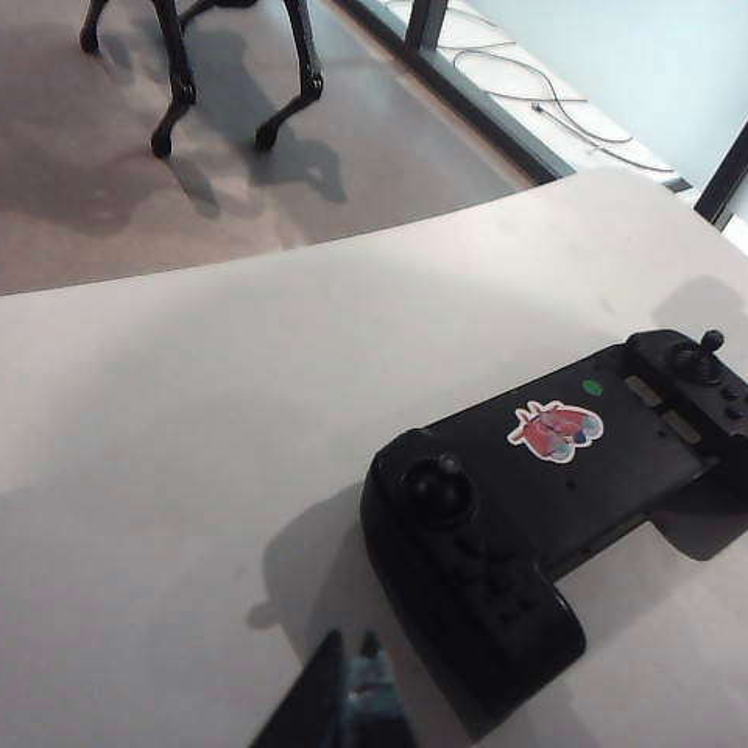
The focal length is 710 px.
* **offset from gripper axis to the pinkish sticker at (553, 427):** 0.075 meters right / 0.112 meters down
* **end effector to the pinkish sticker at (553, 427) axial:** 0.229 meters
